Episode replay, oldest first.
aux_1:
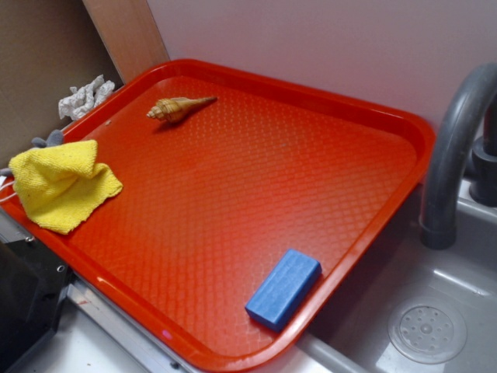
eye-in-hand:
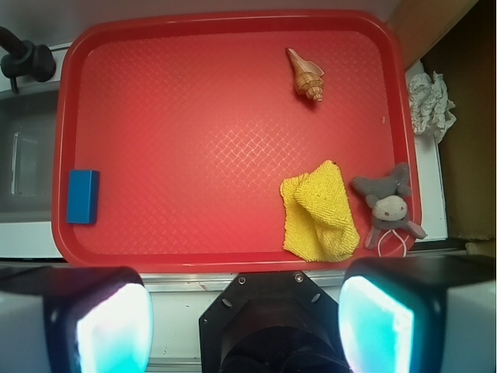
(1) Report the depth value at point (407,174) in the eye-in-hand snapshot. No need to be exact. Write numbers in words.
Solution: Twenty-six centimetres
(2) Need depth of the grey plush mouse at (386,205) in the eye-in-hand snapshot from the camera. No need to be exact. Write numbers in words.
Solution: Twenty-five centimetres
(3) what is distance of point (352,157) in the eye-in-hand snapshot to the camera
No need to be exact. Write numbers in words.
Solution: Twenty-nine centimetres
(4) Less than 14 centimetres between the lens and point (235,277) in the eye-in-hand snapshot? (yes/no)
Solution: No
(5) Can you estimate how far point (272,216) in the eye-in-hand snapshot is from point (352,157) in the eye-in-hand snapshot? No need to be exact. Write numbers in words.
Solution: Eleven centimetres
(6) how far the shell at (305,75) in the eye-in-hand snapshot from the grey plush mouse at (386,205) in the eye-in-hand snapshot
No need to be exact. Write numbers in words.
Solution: Sixteen centimetres
